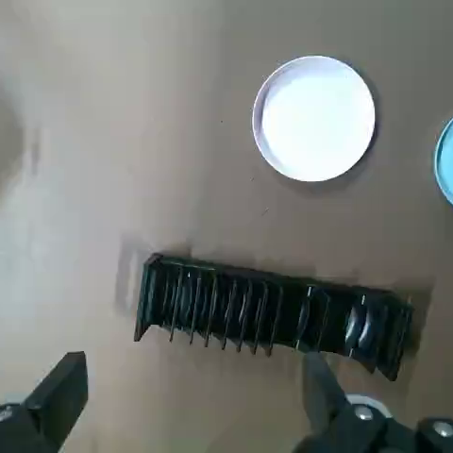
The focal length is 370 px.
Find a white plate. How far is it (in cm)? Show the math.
Position in the image: (313, 115)
Opposite edges: (313, 56), (313, 180)
Apparent size = 180 - 56 = 124 px
Physical size ~ 18.7 cm
Distance from the camera = focal length * physical size / apparent size = 370 * 18.7 / 124 = 55.8 cm
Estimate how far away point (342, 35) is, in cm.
54.7
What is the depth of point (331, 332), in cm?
57.3
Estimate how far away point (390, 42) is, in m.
0.548
